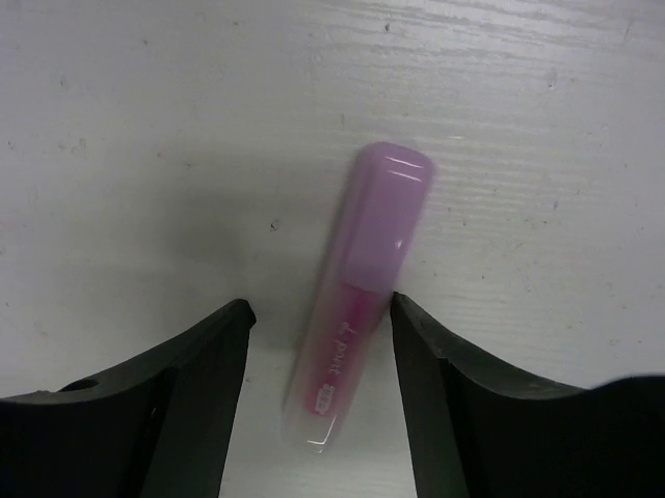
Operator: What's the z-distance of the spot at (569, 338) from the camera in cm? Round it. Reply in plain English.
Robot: Looks like 16 centimeters.
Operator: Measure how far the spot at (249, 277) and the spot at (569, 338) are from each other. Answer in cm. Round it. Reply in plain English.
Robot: Just about 12 centimeters.
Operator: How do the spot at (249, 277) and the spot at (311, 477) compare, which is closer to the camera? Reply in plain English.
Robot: The spot at (249, 277) is closer.
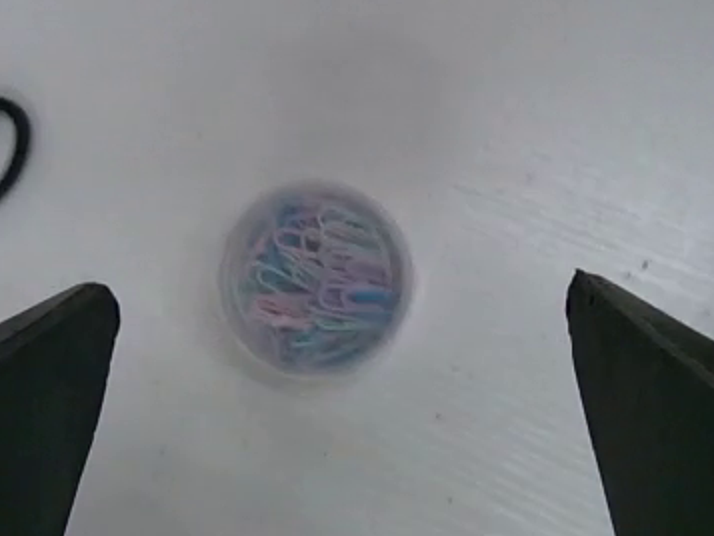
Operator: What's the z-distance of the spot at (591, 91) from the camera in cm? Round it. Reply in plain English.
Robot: Looks like 28 centimeters.
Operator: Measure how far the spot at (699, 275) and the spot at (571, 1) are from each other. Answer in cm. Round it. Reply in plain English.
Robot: Just about 11 centimeters.
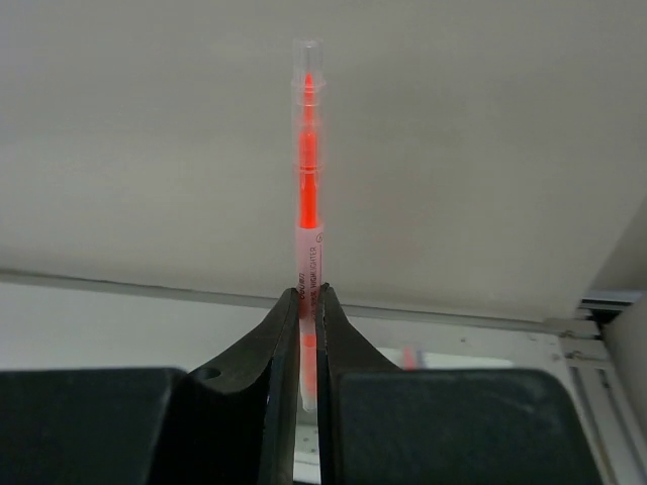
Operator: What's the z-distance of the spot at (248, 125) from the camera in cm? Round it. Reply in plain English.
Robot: Looks like 38 centimeters.
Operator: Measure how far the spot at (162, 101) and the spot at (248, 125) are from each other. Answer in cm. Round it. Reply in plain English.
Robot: Just about 8 centimeters.
